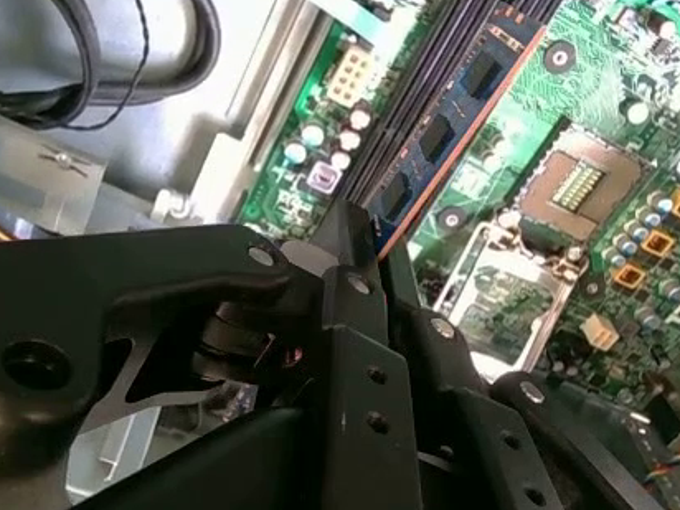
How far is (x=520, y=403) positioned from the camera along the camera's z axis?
0.114m

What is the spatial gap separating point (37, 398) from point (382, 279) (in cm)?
8.5

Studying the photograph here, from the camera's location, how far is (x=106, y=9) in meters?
0.245

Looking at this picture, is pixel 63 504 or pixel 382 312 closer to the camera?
pixel 63 504

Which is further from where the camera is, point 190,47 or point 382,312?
point 190,47

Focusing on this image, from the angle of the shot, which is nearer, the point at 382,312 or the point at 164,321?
the point at 164,321

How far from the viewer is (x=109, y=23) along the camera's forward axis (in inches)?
9.78

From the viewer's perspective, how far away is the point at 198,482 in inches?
2.71

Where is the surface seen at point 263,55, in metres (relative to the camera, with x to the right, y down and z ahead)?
(-0.030, -0.078, 0.255)

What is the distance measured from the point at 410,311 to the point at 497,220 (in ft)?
0.520

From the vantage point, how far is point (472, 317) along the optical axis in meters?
0.302

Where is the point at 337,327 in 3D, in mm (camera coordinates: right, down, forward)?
(0, 11, 100)

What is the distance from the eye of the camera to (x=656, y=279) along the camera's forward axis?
0.294m

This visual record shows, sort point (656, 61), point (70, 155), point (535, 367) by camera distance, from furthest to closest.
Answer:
point (535, 367) > point (656, 61) > point (70, 155)

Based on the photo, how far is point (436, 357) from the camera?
0.113m

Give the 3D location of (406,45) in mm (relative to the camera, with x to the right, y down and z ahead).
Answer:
(24, -76, 238)

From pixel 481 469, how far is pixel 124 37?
225 millimetres

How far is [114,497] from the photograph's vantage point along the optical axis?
0.063 meters

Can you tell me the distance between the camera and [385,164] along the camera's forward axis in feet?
0.843

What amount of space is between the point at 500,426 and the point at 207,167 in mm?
198

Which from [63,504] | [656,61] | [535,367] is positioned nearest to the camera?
[63,504]

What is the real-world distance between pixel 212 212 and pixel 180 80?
56 mm
